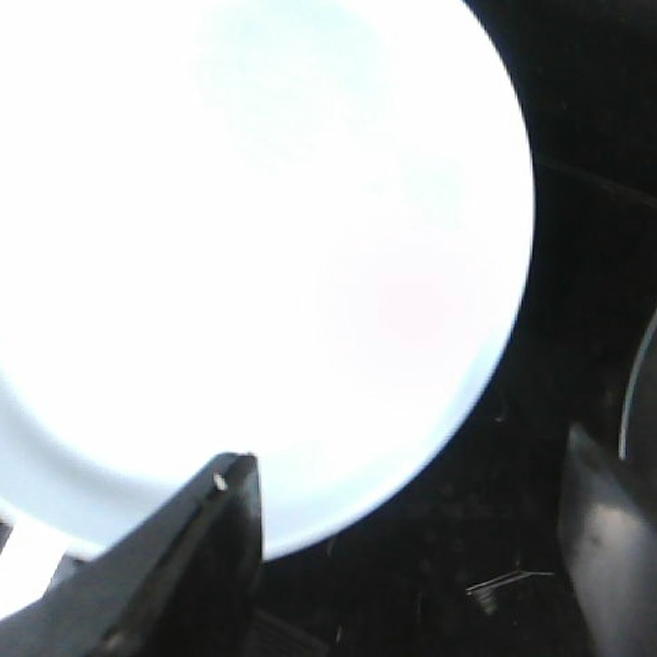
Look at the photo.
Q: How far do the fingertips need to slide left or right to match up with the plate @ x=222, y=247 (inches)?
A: left by 2.2 inches
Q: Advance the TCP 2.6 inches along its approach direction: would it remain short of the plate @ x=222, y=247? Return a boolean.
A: true
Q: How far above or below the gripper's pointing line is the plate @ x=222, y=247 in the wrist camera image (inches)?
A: up by 0.7 inches
